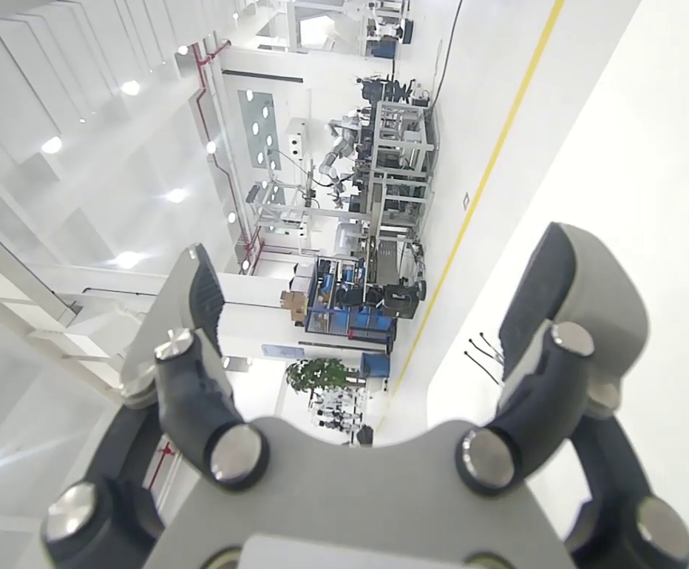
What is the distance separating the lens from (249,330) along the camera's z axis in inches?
222.10

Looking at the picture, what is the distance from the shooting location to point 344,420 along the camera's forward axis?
22.588 ft

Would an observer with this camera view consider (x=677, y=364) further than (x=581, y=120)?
No

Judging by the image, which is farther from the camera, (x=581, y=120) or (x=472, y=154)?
(x=472, y=154)

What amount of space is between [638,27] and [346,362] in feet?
19.952

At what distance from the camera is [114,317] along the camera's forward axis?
14.994 ft

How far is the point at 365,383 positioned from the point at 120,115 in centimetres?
537.4

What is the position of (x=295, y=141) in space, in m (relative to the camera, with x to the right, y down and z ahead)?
(-0.907, -2.686, 5.808)

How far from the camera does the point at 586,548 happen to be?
73 mm

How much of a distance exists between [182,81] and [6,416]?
4825mm

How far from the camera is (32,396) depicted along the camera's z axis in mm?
4937

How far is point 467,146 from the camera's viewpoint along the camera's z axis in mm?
2757

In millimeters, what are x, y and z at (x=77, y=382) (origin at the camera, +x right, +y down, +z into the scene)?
(-3938, 1356, 5561)

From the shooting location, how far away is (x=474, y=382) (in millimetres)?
599

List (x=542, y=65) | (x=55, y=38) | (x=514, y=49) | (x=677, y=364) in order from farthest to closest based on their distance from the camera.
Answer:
(x=55, y=38) > (x=514, y=49) > (x=542, y=65) > (x=677, y=364)

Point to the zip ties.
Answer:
(484, 348)

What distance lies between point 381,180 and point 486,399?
3885 mm

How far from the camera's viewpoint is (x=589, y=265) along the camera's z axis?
0.261 feet
